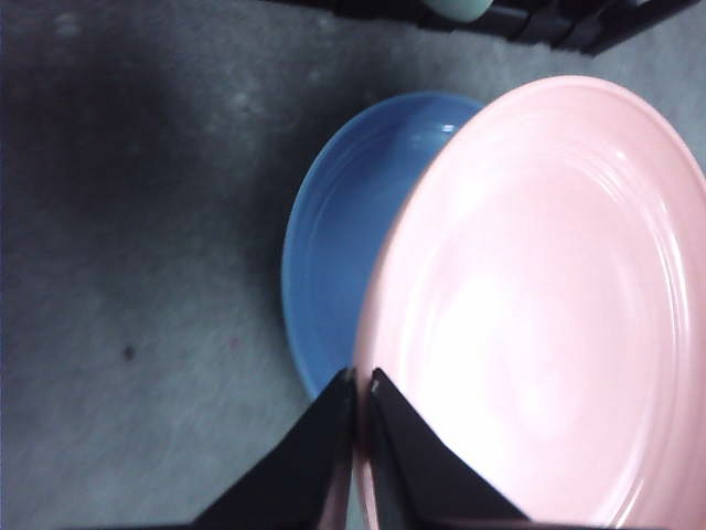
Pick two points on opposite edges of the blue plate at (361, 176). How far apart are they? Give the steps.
Real span ≈ 14.3 cm
Edge pixels: (290, 344), (417, 93)
Apparent span = sqrt((417 - 290)^2 + (344 - 93)^2) = 281 px
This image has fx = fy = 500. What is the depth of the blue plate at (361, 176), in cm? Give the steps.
Depth = focal length * real span / apparent span = 500 * 14.3 / 281 = 25.4 cm
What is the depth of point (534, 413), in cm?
16.5
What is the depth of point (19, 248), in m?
0.194
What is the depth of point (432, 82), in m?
0.304
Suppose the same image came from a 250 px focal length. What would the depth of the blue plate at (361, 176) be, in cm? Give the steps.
Depth = focal length * real span / apparent span = 250 * 14.3 / 281 = 12.7 cm
